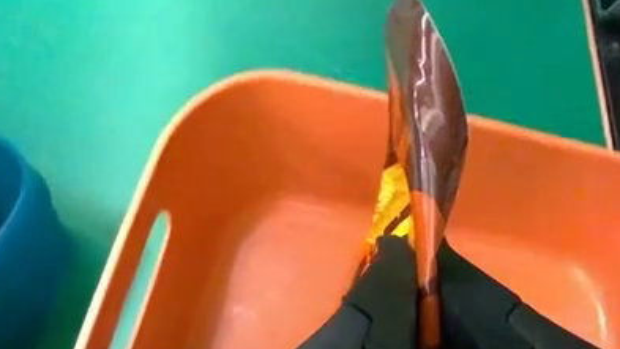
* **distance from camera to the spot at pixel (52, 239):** 19 centimeters
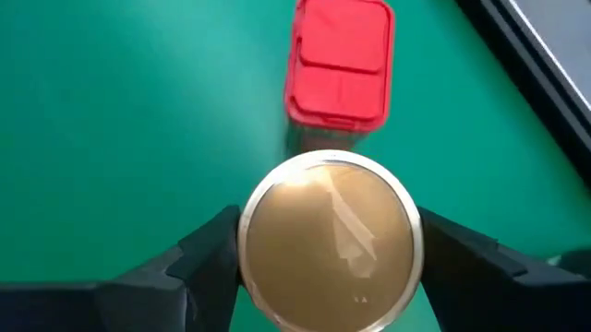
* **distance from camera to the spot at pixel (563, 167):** 22 centimeters
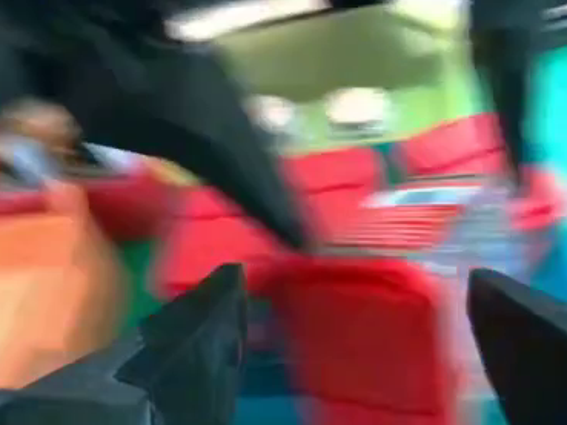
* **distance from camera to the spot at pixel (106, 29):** 11 centimeters
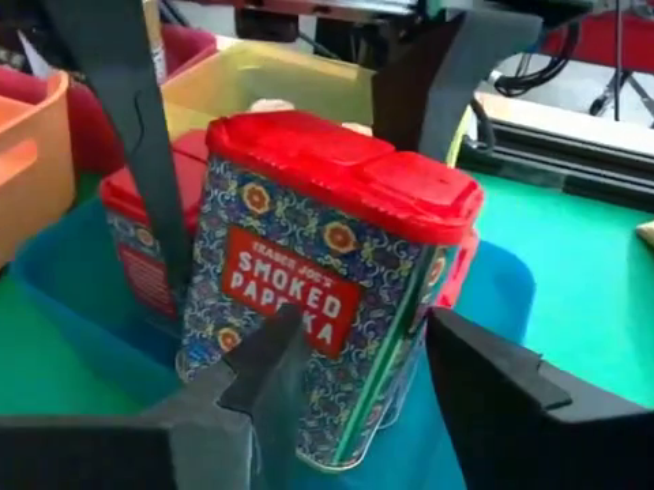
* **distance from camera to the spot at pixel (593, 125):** 45 centimeters
